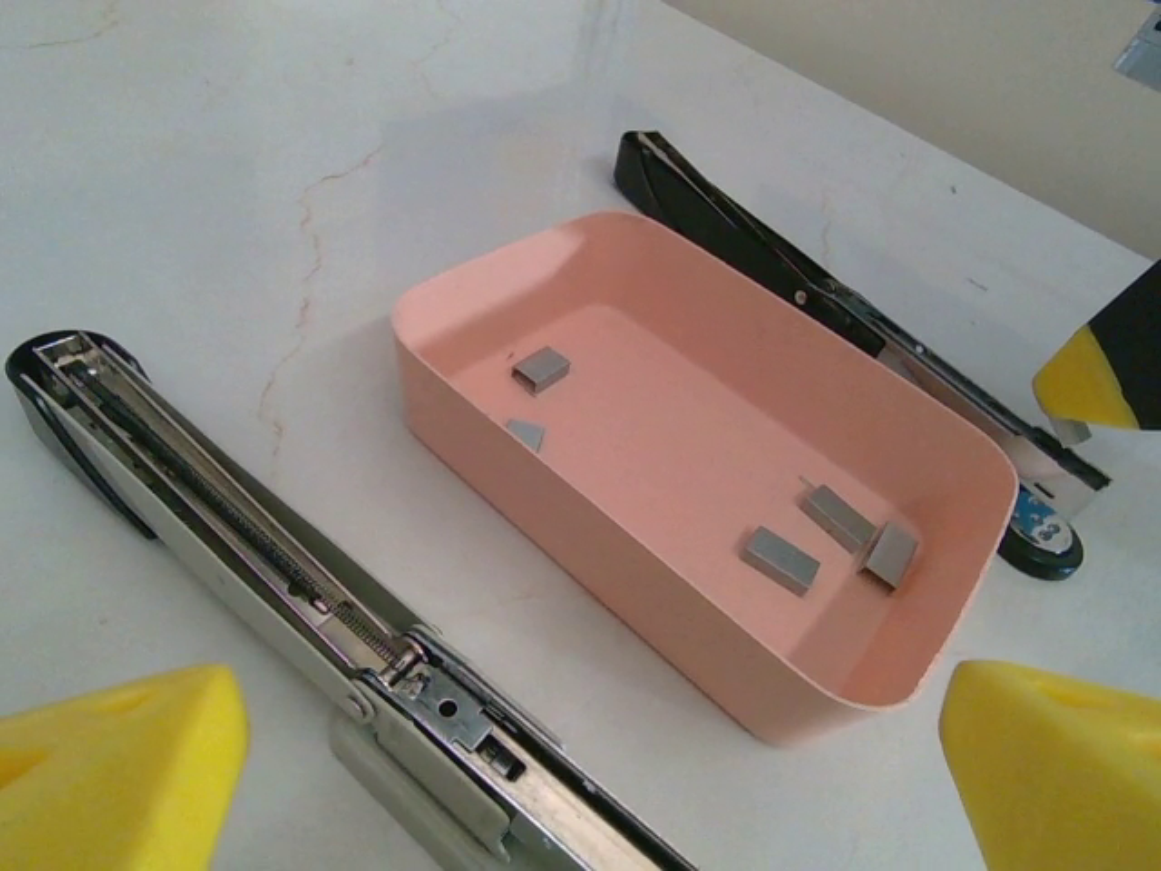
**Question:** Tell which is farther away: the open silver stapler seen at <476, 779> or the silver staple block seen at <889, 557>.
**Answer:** The silver staple block.

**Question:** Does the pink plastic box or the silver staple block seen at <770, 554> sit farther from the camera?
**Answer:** The pink plastic box.

